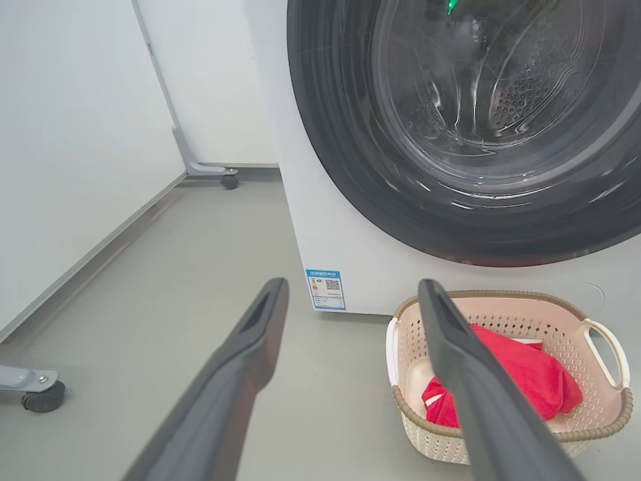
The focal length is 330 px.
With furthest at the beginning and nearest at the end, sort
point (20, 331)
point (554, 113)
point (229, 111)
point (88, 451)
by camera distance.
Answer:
point (229, 111), point (20, 331), point (88, 451), point (554, 113)

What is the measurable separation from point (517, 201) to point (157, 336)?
2.291 feet

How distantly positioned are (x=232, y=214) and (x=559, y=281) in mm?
887

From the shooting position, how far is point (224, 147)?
1179 mm

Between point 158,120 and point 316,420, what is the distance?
1015 mm

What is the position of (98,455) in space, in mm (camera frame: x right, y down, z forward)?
(-330, 321, 517)

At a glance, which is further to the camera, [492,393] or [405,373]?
[405,373]

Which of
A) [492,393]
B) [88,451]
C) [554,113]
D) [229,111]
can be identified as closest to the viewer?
[492,393]

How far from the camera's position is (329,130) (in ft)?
1.329

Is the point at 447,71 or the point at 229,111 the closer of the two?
the point at 447,71

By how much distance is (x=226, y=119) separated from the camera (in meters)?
1.101

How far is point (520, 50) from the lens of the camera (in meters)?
0.346

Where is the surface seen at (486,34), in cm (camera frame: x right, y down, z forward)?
(19.1, -23.9, 35.0)

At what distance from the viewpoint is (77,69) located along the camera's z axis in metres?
0.804

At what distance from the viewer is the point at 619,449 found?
386 millimetres

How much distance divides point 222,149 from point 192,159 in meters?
0.136

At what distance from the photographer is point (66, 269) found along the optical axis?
2.683 feet

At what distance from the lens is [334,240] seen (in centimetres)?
54.3

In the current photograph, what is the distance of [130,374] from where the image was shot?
2.092 ft

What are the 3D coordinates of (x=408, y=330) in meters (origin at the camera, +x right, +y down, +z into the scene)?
(0.137, 0.140, 0.497)

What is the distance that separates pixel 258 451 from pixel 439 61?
583 mm

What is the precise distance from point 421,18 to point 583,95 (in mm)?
210
